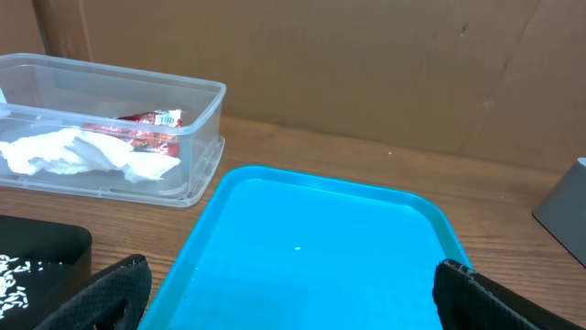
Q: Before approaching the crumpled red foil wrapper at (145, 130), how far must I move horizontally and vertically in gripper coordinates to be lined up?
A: 15.4 cm to the left, 3.0 cm down
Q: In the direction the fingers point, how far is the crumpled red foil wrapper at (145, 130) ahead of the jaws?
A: 22.0 cm
